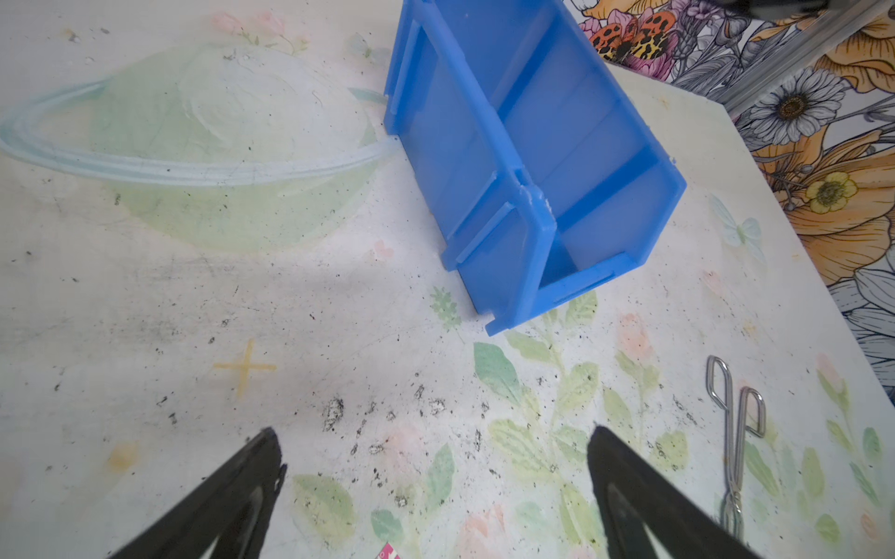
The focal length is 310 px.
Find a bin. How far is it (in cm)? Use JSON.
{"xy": [483, 145], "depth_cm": 18.0}
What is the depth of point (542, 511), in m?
0.219
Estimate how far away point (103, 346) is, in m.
0.171
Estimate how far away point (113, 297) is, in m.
0.180
